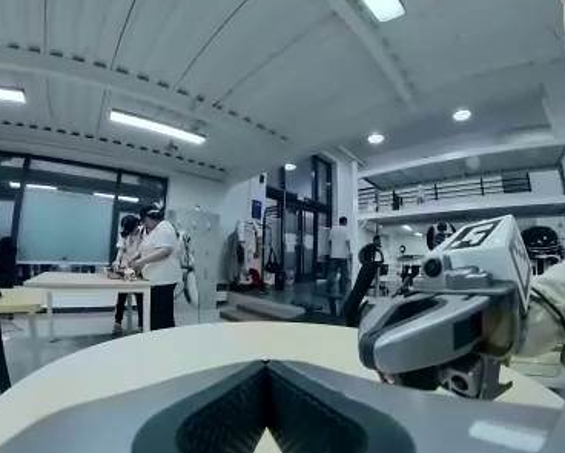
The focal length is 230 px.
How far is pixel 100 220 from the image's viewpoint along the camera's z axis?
355.5 centimetres

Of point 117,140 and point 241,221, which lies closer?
point 117,140

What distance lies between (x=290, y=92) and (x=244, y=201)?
10.606ft

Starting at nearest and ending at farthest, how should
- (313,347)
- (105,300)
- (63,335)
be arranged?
(313,347) → (63,335) → (105,300)

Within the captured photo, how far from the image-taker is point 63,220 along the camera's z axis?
310.3 centimetres

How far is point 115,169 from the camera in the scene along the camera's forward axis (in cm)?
380.1

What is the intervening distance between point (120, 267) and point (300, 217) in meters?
4.286

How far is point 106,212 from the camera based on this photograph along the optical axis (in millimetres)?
3639

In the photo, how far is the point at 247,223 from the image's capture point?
17.075ft

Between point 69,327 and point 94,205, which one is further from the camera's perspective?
point 94,205

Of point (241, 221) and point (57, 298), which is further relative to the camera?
point (241, 221)

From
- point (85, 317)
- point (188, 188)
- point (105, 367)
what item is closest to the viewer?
point (105, 367)

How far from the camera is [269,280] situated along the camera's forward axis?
5.362m

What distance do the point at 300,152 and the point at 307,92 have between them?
1327 mm

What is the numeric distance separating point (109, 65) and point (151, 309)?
2639 millimetres

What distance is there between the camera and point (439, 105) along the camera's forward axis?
2.484m

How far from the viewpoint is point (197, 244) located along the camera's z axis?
162.68 inches

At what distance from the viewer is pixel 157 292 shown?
2138 millimetres

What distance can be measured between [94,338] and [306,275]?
4486 millimetres

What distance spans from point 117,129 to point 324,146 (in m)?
3.334

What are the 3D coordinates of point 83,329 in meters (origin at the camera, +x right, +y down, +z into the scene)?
(-2.607, 1.293, 2.262)

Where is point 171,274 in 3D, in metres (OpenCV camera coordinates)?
(-1.090, 0.454, 2.095)

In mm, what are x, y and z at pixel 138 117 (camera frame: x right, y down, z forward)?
(-1612, -1286, 2301)
